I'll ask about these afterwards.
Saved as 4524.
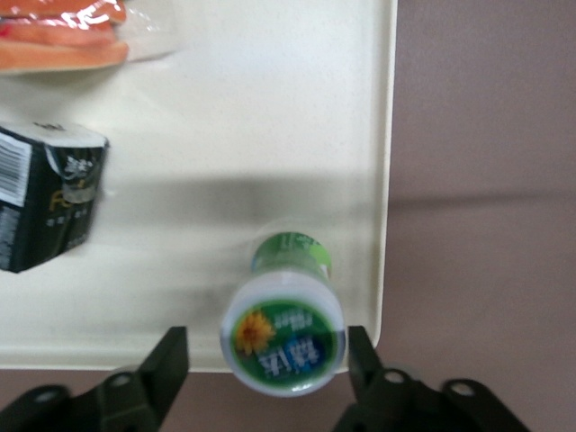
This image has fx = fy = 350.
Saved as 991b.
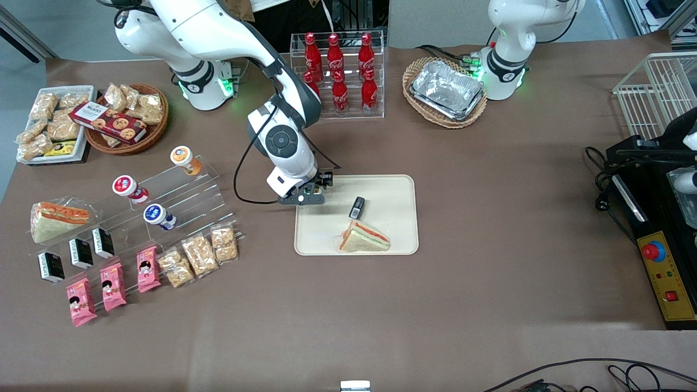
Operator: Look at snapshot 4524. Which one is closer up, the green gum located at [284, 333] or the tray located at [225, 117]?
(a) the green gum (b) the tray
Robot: (a)
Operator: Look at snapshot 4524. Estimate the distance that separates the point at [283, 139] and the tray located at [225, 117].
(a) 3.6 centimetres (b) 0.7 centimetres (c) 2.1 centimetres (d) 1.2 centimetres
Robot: (a)
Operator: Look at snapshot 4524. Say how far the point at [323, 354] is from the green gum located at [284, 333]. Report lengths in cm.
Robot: 1.9 centimetres
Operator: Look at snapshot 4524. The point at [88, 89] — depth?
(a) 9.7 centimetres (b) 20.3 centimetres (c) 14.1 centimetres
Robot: (b)
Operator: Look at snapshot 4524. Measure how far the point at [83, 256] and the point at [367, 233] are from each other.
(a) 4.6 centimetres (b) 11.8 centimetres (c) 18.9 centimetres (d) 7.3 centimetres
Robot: (c)
